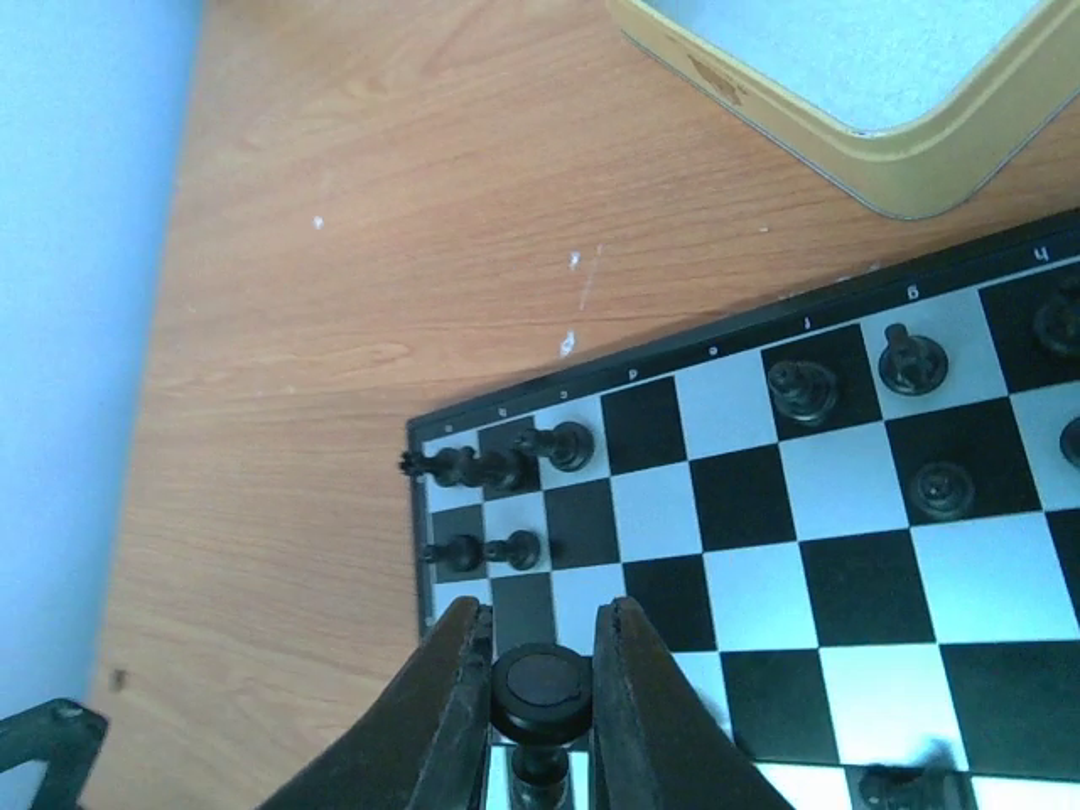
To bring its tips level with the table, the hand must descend 15.0 centimetres.
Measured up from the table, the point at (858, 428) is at 1.6 centimetres.
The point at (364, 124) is 0.0 centimetres above the table.
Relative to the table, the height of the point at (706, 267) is 0.0 centimetres.
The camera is 23.2 centimetres above the table.
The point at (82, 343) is 3.0 centimetres above the table.
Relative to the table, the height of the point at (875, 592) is 1.6 centimetres.
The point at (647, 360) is 1.6 centimetres above the table.
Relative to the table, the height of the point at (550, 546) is 1.6 centimetres.
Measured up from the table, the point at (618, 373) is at 1.6 centimetres.
